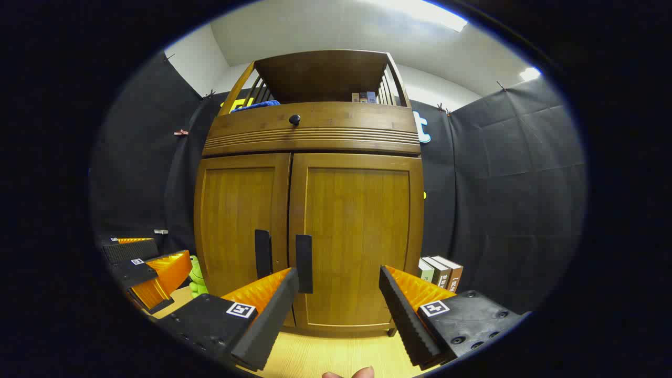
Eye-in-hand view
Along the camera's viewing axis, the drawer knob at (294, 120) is 0.34 m out.
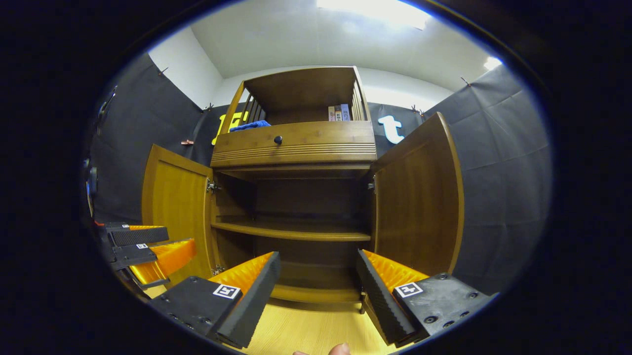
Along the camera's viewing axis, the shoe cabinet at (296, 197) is 0.81 m out.
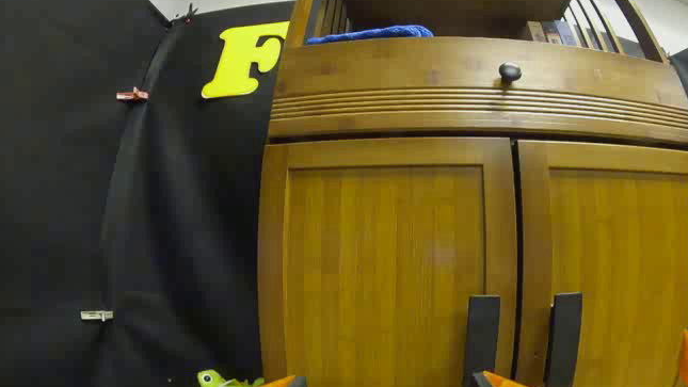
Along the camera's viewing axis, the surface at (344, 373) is 0.34 m out.
